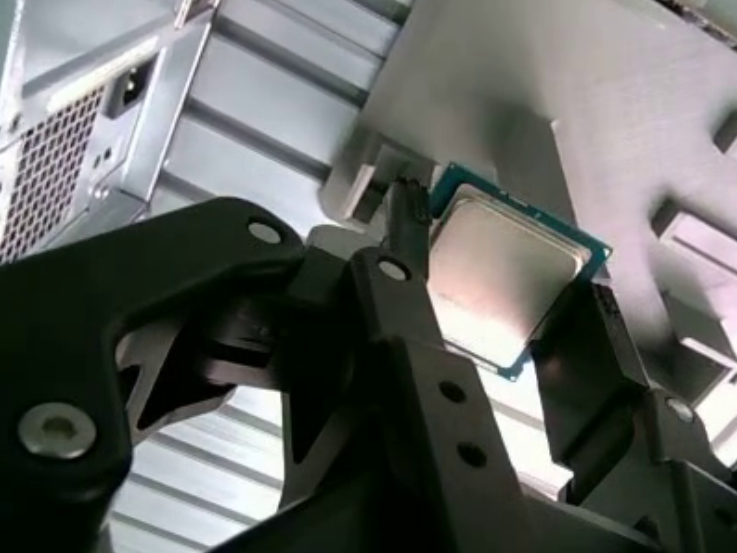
What's the distance between the cpu at pixel 496,277 and the spot at pixel 539,153?
Options: 91 cm | 51 cm | 16 cm | 28 cm
=> 16 cm
Depth estimate for the cpu at pixel 496,277, please.
Options: 6 cm | 9 cm | 15 cm
=> 15 cm
Find the depth of the spot at pixel 470,140.
Options: 59 cm | 19 cm | 104 cm | 33 cm
=> 33 cm
